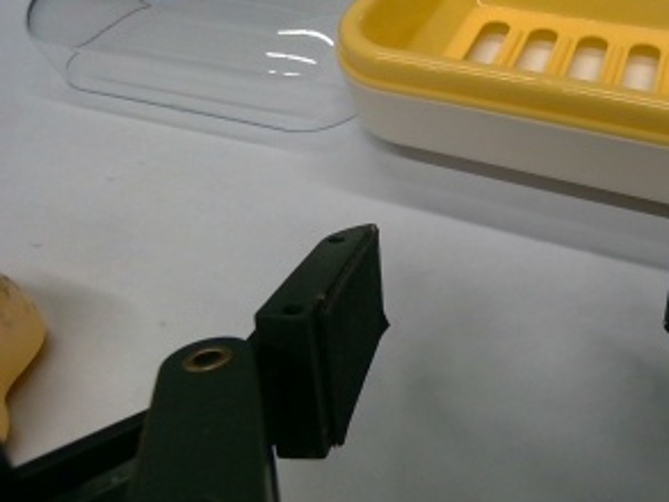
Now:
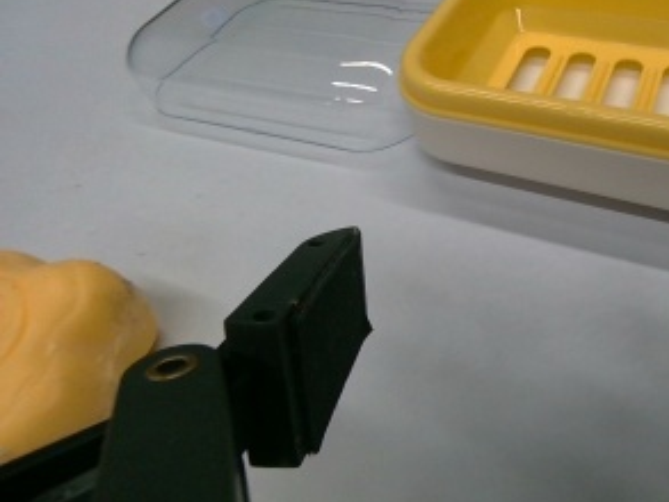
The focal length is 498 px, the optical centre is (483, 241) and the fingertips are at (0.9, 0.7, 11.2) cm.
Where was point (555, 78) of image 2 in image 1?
[515, 55]
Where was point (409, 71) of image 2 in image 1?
[351, 39]
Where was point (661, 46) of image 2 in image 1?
[627, 23]
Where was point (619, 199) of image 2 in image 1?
[583, 185]
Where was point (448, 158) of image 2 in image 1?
[396, 139]
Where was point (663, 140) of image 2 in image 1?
[632, 117]
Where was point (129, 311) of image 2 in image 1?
[2, 313]
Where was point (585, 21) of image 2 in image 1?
out of view
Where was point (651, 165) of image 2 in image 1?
[618, 145]
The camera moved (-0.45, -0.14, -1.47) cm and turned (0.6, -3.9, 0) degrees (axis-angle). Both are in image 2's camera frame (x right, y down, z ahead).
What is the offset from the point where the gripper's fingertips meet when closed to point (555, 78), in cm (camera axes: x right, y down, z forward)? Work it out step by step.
Same point in image 1: (515, 55)
Lens distortion: small
Without the rotation = (515, 55) rotated by (-0.6, 3.9, 0) degrees = (549, 60)
Disparity in y = 60 - 78 = -18 px
Pixels from centre = 60 - 241 = -181 px
Depth = (focal length × move down - pixels from centre × move ahead) / disparity = (498 × (-0.14) - (-181) × (-1.47)) / (-18) = (-69.72 - 266.07) / (-18) = -335.79 / (-18) = 18.7 cm
Right of the camera = (x - centre x) × depth / focal length = (555 - 483) × 18.7 / 498 = 2.7 cm
Down from the camera = (y - centre y) × depth / focal length = (78 - 241) × 18.7 / 498 = -6.1 cm
From the fingertips = (right, down, depth) - fingertips = (2.7, -6.1, 18.7) - (0.9, 0.7, 11.2) = (1.8, -6.8, 7.5) cm
Between the fingers? no
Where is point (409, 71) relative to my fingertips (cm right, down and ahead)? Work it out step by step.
Same point in image 1: (351, 39)
Lens distortion: small
Without the rotation = (351, 39) rotated by (-0.6, 3.9, 0) degrees = (387, 48)
Disparity in y = 48 - 71 = -23 px
Pixels from centre = 48 - 241 = -193 px
Depth = (focal length × move down - pixels from centre × move ahead) / disparity = (498 × (-0.14) - (-193) × (-1.47)) / (-23) = (-69.72 - 283.71) / (-23) = -353.43 / (-23) = 15.4 cm
Right of the camera = (x - centre x) × depth / focal length = (409 - 483) × 15.4 / 498 = -2.3 cm
Down from the camera = (y - centre y) × depth / focal length = (71 - 241) × 15.4 / 498 = -5.3 cm
From the fingertips = (right, down, depth) - fingertips = (-2.3, -5.3, 15.4) - (0.9, 0.7, 11.2) = (-3.2, -6.0, 4.2) cm
Between the fingers? no
